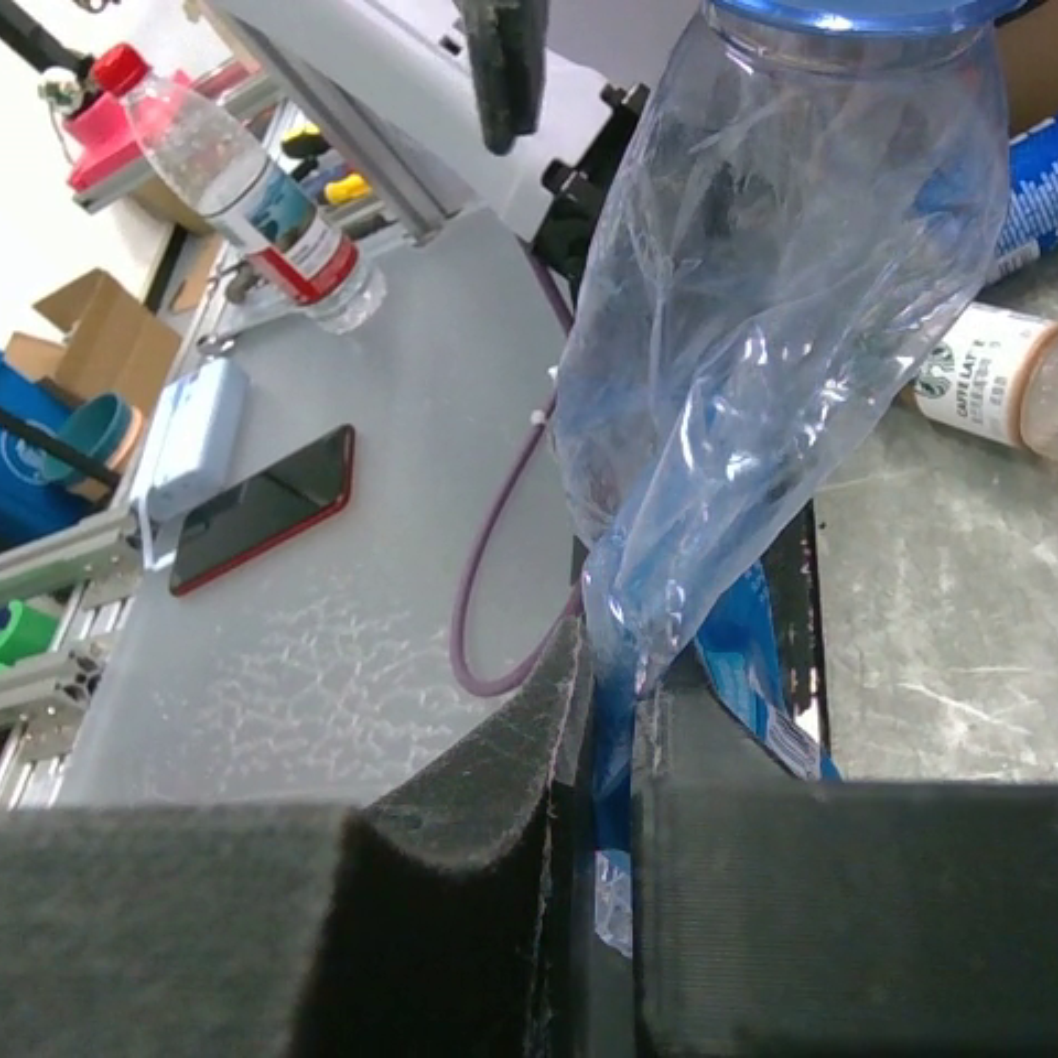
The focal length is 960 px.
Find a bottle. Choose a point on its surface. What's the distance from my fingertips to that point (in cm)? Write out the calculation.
Where the fingertips would meet: at (634, 645), depth ≈ 14.9 cm
Bottle: at (210, 159), depth ≈ 63.6 cm
Ahead = object depth - fingertip depth = 63.6 - 14.9 = 48.7 cm
Right of the fingertips ≈ -30.3 cm
Down from the fingertips ≈ -26.3 cm
Straight-line distance = √(ahead² + right² + down²) = √(48.7² + (-30.3)² + (-26.3)²) = 63.1 cm
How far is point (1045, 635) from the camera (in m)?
0.360
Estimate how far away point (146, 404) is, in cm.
253.0
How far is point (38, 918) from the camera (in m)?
0.031
